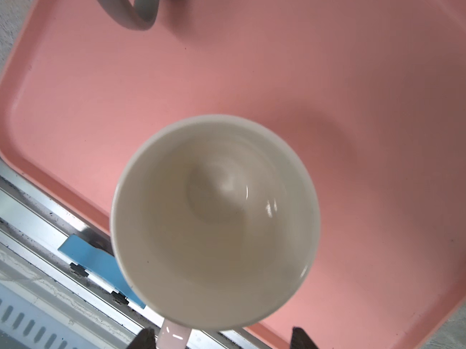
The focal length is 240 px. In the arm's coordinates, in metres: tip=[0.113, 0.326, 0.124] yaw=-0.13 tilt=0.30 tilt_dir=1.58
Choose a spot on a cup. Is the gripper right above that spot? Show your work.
Cup: pixel (216, 216)
Where the gripper would land: (214, 329)
Gap right in the image ≈ -0.003 m
Gap up in the image ≈ 0.024 m
Image right, in the arm's axes = (cos(yaw), sin(yaw)) = (cos(-0.13), sin(-0.13)) = (0.992, -0.130)
Image up, in the arm's axes = (-sin(yaw), cos(yaw)) = (0.130, 0.992)
Move = gap right · image right + gap up · image up = -0.003 · (0.992, -0.130) + 0.024 · (0.130, 0.992) = (0.000, 0.024) m
New position = tip + move = (0.113, 0.326) + (0.000, 0.024) = (0.113, 0.350) m
Distance to move = √(0.000² + 0.024²) = 0.024 m
Lined up (within 0.02 m)? 0.024 ≥ 0.02, so no
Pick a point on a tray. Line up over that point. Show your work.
Tray: pixel (421, 114)
Where the gripper would land: (214, 329)
Gap right in the image ≈ 0.152 m
Gap up in the image ≈ 0.096 m
Image right, in the arm's axes = (cos(yaw), sin(yaw)) = (cos(-0.13), sin(-0.13)) = (0.992, -0.130)
Image up, in the arm's axes = (-sin(yaw), cos(yaw)) = (0.130, 0.992)
Move = gap right · image right + gap up · image up = 0.152 · (0.992, -0.130) + 0.096 · (0.130, 0.992) = (0.163, 0.075) m
New position = tip + move = (0.113, 0.326) + (0.163, 0.075) = (0.276, 0.401) m
Distance to move = √(0.163² + 0.075²) = 0.179 m
Lined up to begin with (within 0.02 m)? 0.179 ≥ 0.02, so no
